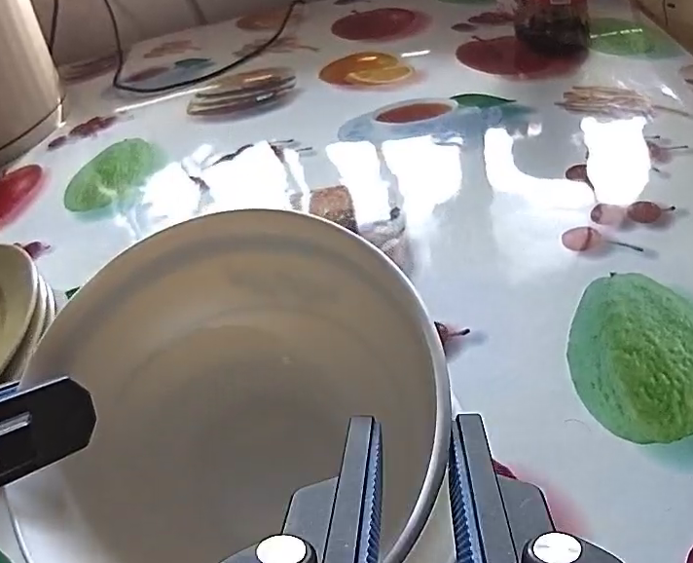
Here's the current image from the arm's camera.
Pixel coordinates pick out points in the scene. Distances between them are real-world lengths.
The distance from pixel (618, 115) to pixel (427, 32) is 22.0cm.
Measured from the camera, pixel (68, 519) is 13.6cm away.
Measured from the camera, the closer of pixel (245, 37) and pixel (182, 438) is pixel (182, 438).
Checking pixel (40, 498) against pixel (618, 115), the one with less depth is pixel (40, 498).
